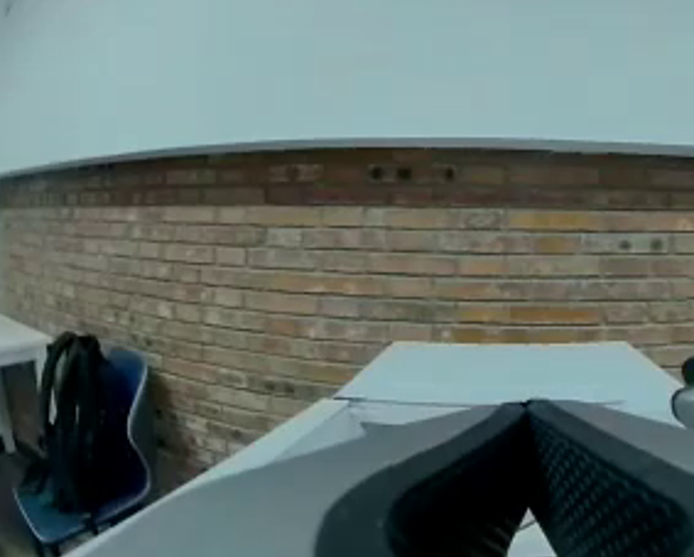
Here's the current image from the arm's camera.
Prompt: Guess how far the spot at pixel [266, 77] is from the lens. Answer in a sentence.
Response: The spot at pixel [266, 77] lies at roughly 91.2 cm from the camera.

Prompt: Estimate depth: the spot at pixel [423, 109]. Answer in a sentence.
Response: By my estimate, the spot at pixel [423, 109] is 75.7 cm from the camera.

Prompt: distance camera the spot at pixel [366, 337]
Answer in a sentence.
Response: The z-distance from the camera to the spot at pixel [366, 337] is 99.0 cm.

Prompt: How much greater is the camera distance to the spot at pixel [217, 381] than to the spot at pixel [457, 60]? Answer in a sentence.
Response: The camera's distance to the spot at pixel [217, 381] is greater than its distance to the spot at pixel [457, 60] by 48.2 cm.

